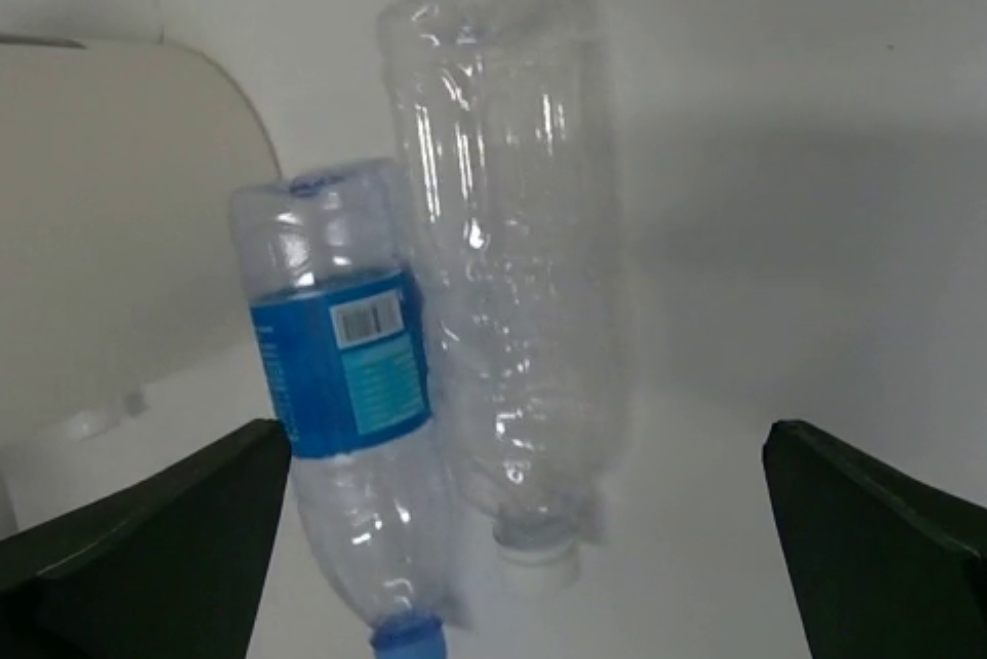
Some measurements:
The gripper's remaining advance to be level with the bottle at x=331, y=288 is 13 cm.
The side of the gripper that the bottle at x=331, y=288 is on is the left.
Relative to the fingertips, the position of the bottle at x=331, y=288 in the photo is higher.
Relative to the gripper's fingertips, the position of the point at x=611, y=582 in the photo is lower.
